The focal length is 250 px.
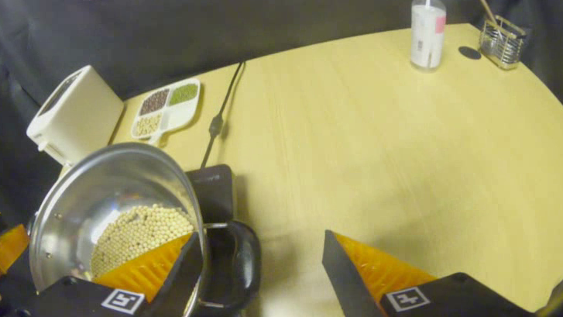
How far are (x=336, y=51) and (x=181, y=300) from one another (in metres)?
0.316

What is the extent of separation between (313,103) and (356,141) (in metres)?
0.065

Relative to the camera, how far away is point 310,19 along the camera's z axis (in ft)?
0.865

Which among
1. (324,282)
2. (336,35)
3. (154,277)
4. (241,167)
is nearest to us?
(154,277)

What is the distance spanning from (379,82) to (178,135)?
8.77 inches

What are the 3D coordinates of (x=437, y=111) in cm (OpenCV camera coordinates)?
(15.0, -4.6, 19.9)

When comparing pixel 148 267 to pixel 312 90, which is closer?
pixel 148 267

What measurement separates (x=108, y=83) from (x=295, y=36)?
11.14 inches

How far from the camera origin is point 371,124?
20.8cm

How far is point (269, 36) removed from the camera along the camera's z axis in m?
0.279

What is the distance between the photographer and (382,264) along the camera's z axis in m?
0.106

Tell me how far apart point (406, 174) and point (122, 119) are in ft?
1.136

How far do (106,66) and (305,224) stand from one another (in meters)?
0.339

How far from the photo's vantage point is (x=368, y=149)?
0.195 metres

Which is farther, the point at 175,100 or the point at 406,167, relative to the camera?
the point at 175,100

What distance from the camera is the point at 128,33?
0.230 m

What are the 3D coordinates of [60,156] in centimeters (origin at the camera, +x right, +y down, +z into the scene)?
(-24.8, 0.6, 19.9)

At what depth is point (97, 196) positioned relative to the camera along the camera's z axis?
0.618 feet

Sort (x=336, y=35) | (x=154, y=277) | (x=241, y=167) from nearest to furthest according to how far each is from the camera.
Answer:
(x=154, y=277) < (x=241, y=167) < (x=336, y=35)

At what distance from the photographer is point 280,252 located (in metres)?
0.163

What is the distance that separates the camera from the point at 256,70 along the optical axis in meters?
0.287

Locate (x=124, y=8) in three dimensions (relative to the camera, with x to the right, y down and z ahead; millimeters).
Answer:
(-183, -196, 196)

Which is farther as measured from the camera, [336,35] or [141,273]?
[336,35]
